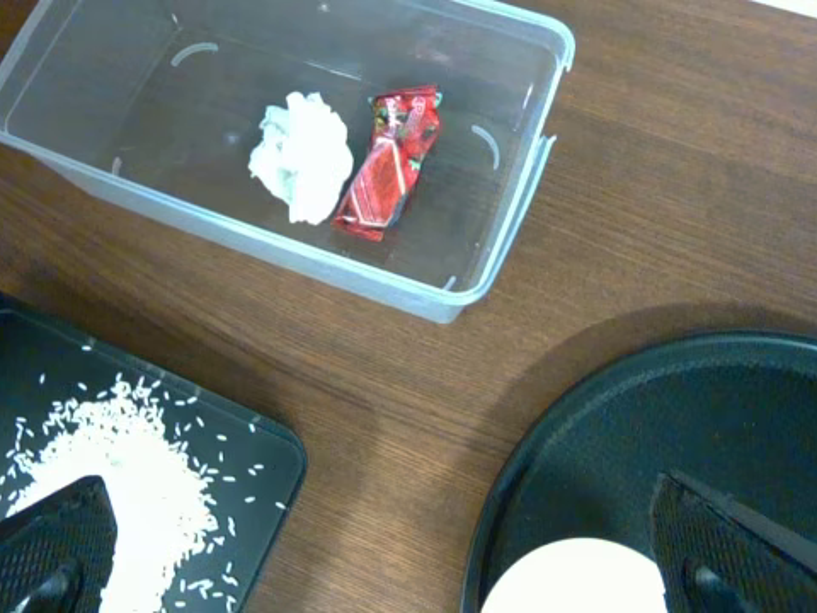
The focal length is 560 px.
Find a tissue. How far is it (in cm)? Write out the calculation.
Pixel: (300, 160)
Edge pixels: (267, 188), (342, 124)
Span in the image = √((342 - 267)² + (188 - 124)²) = 99 px
Actual span ≈ 6.8 cm
Distance = focal length × actual span / span in the image = 560 × 6.8 / 99 = 38.5 cm
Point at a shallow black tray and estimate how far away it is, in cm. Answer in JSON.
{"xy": [771, 414], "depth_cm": 35.1}
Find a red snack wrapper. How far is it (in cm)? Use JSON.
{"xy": [405, 108], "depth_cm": 39.4}
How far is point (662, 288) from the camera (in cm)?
38.1
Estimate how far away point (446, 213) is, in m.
0.399
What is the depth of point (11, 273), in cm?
40.1
